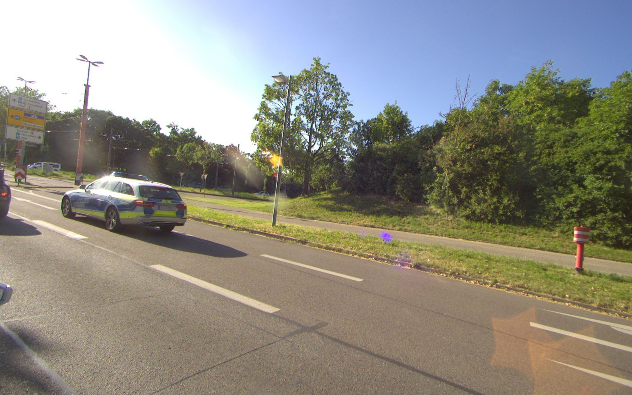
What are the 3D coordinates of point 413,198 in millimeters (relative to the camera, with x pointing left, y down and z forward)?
(-6239, -473, 21105)

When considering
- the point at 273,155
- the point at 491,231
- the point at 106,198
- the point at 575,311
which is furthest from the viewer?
the point at 273,155

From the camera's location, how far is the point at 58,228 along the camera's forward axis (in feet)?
28.4

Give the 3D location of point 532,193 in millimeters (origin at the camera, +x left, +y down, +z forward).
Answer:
(-11287, -672, 17019)

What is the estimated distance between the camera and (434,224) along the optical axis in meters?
17.4

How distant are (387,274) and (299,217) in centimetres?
1309

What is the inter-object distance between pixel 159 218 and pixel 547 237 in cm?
1604

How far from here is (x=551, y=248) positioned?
527 inches

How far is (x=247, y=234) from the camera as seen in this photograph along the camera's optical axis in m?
12.3

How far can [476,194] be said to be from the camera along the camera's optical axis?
17.9 meters

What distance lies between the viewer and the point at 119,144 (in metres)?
66.6

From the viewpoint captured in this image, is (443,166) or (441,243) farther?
(443,166)

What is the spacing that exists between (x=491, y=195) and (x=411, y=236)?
18.5 ft

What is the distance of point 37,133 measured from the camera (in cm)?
2513

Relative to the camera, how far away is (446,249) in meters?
11.3

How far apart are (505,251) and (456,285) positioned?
5.95 meters

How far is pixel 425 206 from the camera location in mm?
19973

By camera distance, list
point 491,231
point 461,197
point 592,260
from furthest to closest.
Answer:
point 461,197, point 491,231, point 592,260

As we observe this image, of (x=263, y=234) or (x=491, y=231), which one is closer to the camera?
(x=263, y=234)

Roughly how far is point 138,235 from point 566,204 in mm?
17300

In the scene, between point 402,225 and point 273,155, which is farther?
point 273,155

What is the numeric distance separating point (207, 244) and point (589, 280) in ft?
33.0

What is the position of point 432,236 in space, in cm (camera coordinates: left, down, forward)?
(-553, 139, 1571)
